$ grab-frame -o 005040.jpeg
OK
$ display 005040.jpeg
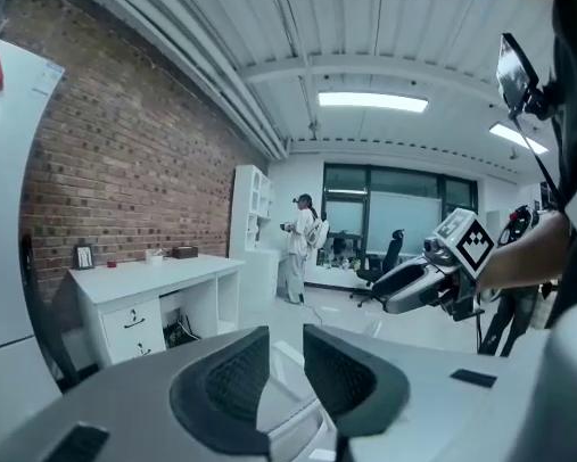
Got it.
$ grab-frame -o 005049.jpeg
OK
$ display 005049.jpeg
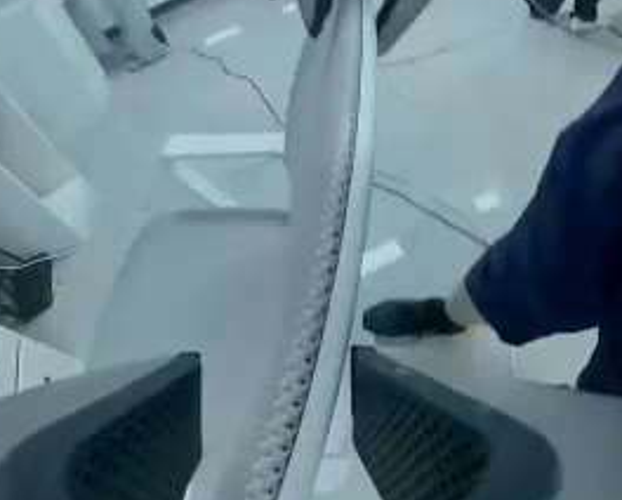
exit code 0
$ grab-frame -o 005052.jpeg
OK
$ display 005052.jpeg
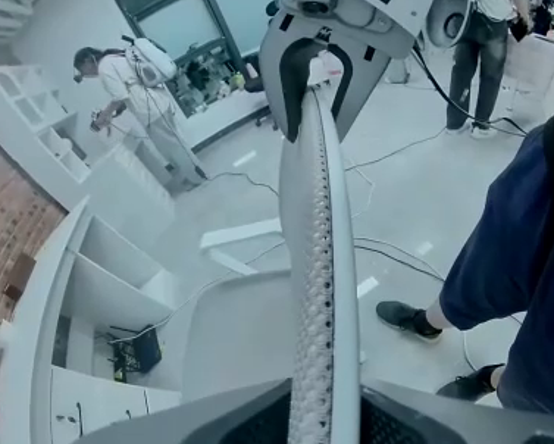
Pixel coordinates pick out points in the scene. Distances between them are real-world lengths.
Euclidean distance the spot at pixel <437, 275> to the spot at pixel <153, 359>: 1.51 metres
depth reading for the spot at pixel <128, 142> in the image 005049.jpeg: 1.52 metres
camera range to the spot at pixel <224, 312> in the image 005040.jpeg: 1.52 metres
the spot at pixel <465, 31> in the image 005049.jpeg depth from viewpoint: 1.44 metres
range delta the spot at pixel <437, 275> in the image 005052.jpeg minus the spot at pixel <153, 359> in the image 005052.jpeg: -0.24 metres
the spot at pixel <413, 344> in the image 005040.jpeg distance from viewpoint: 1.29 metres
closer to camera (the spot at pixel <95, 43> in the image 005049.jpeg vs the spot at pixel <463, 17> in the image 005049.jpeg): the spot at pixel <463, 17> in the image 005049.jpeg
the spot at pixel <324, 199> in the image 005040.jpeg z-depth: 3.39 metres
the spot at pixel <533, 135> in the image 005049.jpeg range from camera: 1.11 metres
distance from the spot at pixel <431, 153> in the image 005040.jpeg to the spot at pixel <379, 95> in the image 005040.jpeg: 2.20 metres
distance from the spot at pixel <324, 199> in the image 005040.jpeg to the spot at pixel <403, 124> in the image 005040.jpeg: 1.91 metres
